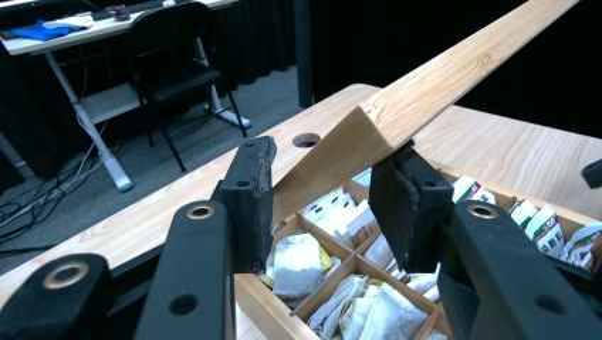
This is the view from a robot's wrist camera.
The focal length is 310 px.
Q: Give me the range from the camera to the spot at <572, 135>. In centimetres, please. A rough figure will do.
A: 46 centimetres
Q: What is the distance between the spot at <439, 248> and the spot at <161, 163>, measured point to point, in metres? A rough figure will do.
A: 1.88 metres
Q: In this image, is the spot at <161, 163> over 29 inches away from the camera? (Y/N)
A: Y
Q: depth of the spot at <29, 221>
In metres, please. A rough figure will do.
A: 1.46 metres
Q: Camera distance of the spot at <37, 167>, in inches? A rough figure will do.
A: 67 inches
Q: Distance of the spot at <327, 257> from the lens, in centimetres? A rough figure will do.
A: 26 centimetres
